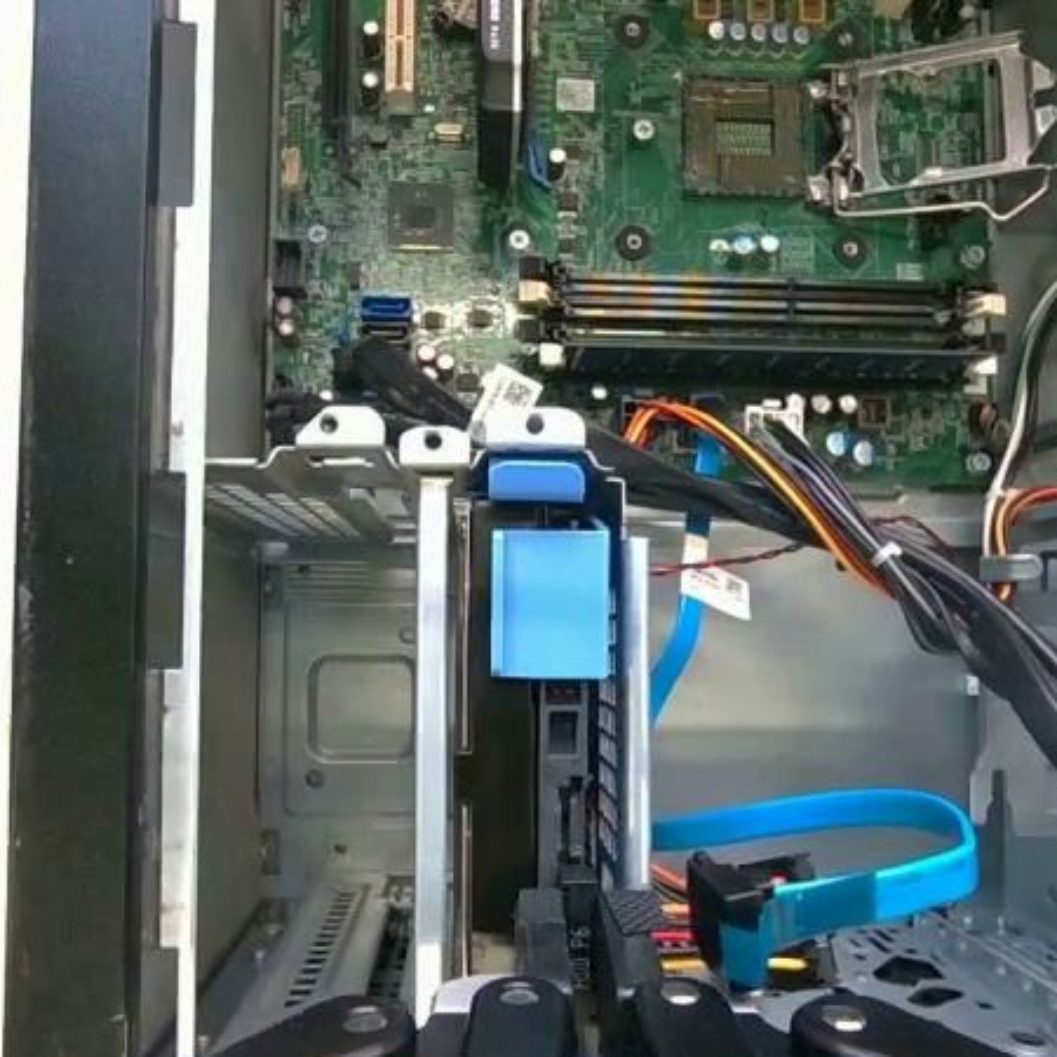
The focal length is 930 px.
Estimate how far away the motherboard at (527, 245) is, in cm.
31.4
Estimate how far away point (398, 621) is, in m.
0.316
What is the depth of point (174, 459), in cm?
15.1
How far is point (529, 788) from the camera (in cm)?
17.1
